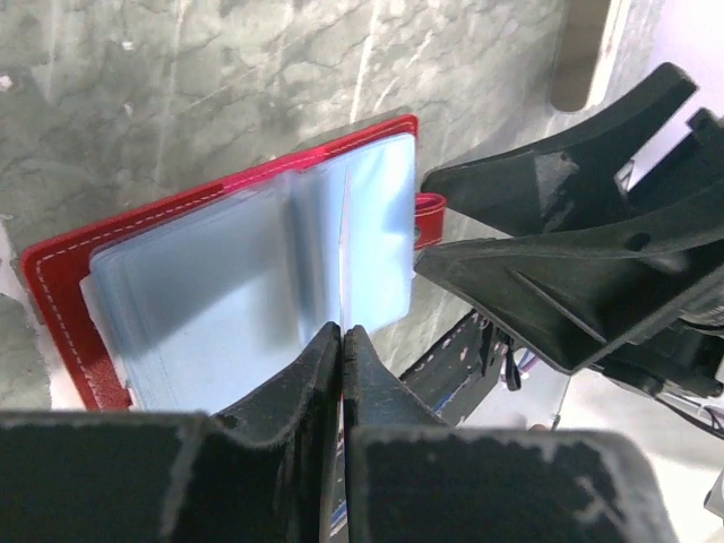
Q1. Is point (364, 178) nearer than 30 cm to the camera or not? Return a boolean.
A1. true

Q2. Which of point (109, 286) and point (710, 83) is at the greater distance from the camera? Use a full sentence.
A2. In this photo, of point (109, 286) and point (710, 83), the more distant one is point (710, 83).

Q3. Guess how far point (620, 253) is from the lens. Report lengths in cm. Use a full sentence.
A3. In camera coordinates, point (620, 253) has a depth of 16.6 cm.

